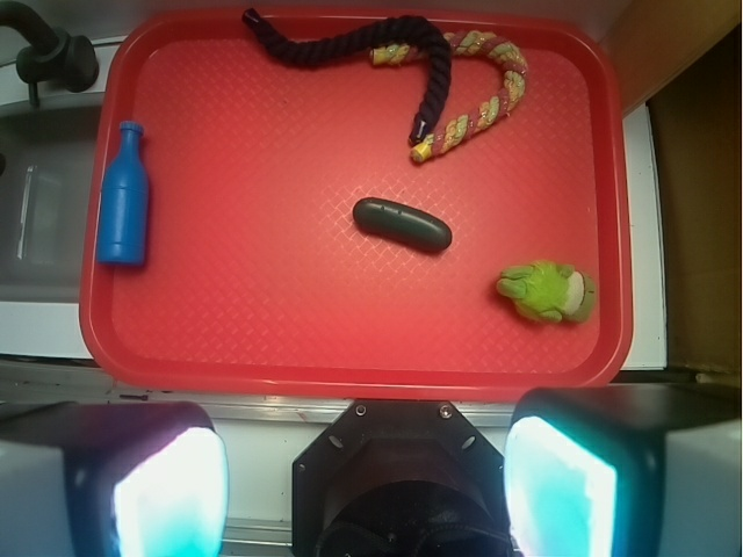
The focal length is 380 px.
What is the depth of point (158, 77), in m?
0.32
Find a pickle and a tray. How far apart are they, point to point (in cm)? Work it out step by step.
Pickle: pixel (403, 224), depth ~ 28.1 cm
Tray: pixel (291, 338), depth ~ 29.5 cm
Difference across the image ~ 12.0 cm
Depth difference = 29.5 - 28.1 = 1.4 cm
Straight-line distance = sqrt(difference across the image**2 + depth difference**2) = sqrt(12.0**2 + 1.4**2) = 12.1 cm
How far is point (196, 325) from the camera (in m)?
0.30
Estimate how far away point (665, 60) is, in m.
0.24
